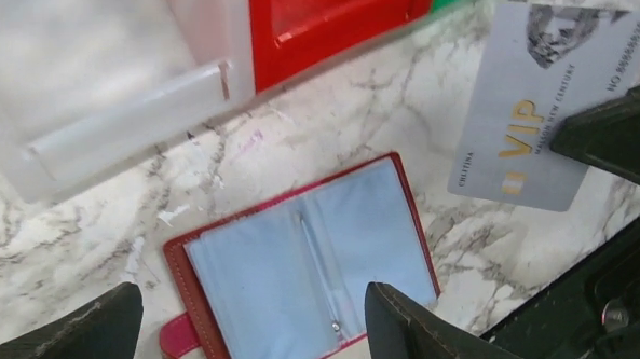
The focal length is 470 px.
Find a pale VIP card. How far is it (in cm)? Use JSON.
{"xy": [563, 53], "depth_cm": 17.5}
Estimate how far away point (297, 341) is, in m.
0.272
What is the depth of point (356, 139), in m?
0.294
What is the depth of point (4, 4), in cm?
22.3
